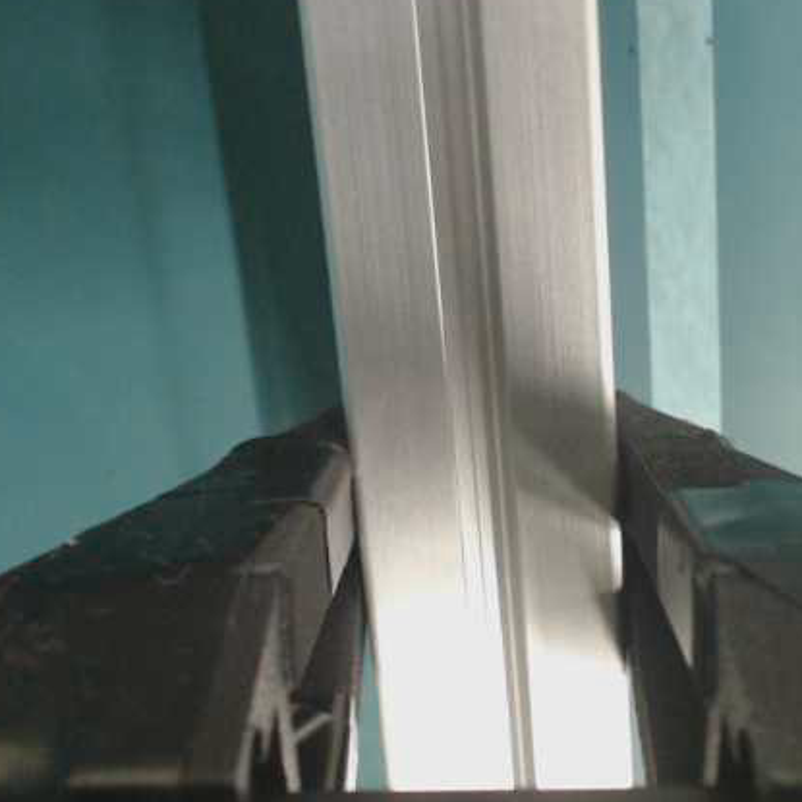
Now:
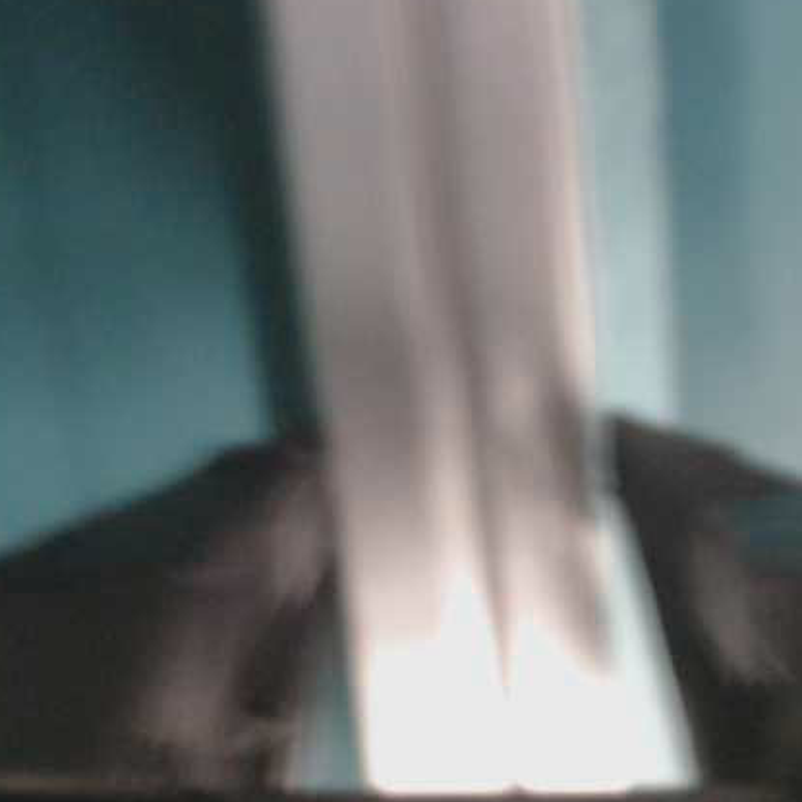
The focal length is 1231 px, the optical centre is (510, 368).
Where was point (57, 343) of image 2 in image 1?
[142, 223]
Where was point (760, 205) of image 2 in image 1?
out of view
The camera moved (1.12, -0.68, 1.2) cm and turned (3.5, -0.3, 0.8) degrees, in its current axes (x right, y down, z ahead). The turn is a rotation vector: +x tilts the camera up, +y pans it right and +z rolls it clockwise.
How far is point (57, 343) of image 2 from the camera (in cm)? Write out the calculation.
Match in image 1: (142, 223)
Lens distortion: small
With the camera's turn undone = (142, 223) rotated by (-3.5, 0.3, -0.8) degrees = (149, 304)
Disparity in x = 149 − 57 = 92 px
Pixels from centre = 149 − 510 = -361 px
Depth = (focal length × move right − pixels from centre × move ahead) ÷ disparity = (1231 × 1.12 − (-361) × 1.2) ÷ 92 = (1378.72 − (-433.2)) ÷ 92 = 1811.92 ÷ 92 = 19.7 cm
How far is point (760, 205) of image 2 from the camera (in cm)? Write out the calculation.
Match in image 1: out of view, so can't triangulate
Estimated depth ≈ 18.8 cm
